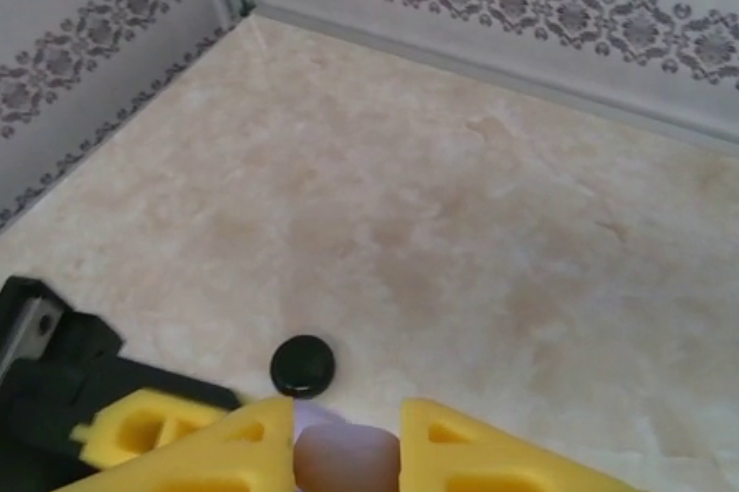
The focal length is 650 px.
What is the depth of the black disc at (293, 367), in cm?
47.7
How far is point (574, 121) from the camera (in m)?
0.598
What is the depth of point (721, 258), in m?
0.480
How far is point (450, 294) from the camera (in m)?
0.508
